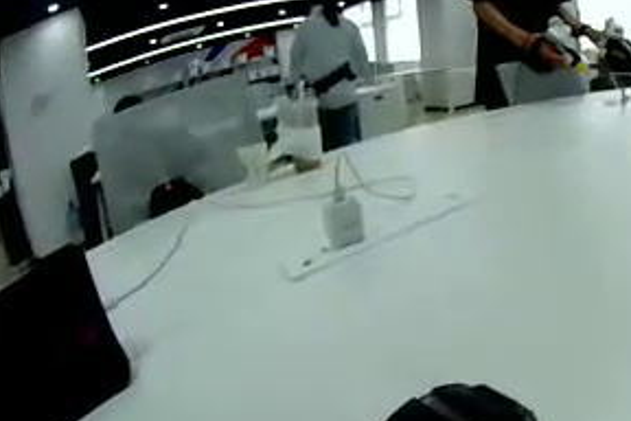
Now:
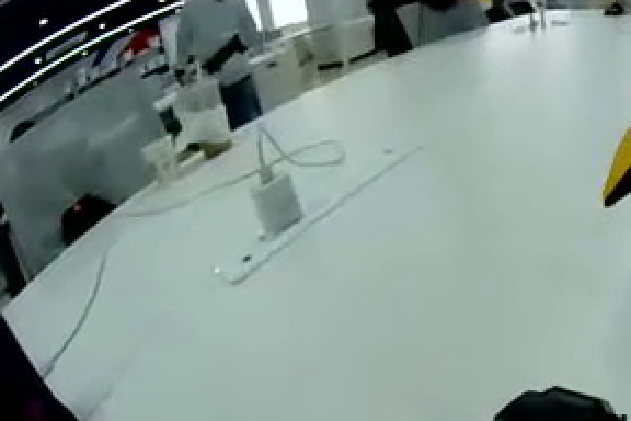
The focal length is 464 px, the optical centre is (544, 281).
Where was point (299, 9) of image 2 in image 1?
[413, 48]
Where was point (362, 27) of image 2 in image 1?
[468, 77]
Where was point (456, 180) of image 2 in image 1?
[506, 232]
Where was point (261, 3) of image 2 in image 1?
[377, 35]
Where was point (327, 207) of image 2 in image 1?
[388, 233]
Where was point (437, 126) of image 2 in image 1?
[506, 181]
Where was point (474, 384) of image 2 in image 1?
hidden
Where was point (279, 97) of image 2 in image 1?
[379, 129]
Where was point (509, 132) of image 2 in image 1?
[568, 197]
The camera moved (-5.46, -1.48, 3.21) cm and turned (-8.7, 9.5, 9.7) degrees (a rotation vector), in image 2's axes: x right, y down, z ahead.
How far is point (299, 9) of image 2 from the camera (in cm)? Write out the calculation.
Same point in image 1: (413, 48)
Lens distortion: too large to triangulate
Depth ≈ 476.4 cm
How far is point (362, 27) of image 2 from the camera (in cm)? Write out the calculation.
Same point in image 1: (468, 77)
Lens distortion: too large to triangulate
Depth ≈ 474.4 cm
